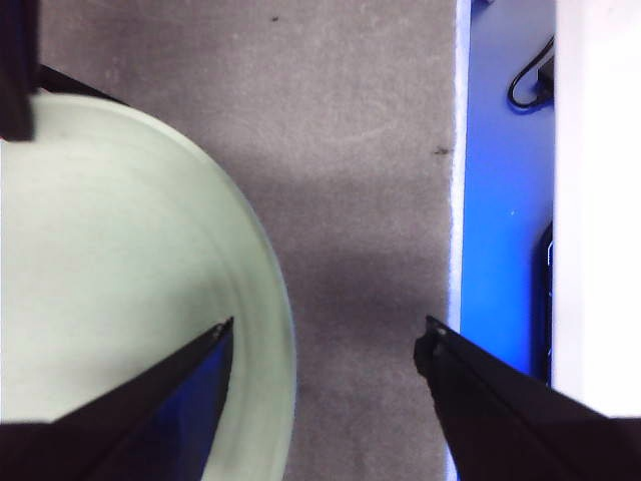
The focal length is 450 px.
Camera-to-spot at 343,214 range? about 29.1 cm
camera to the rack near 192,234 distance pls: This image doesn't seem to have a rack in it.
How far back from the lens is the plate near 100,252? about 15.4 cm
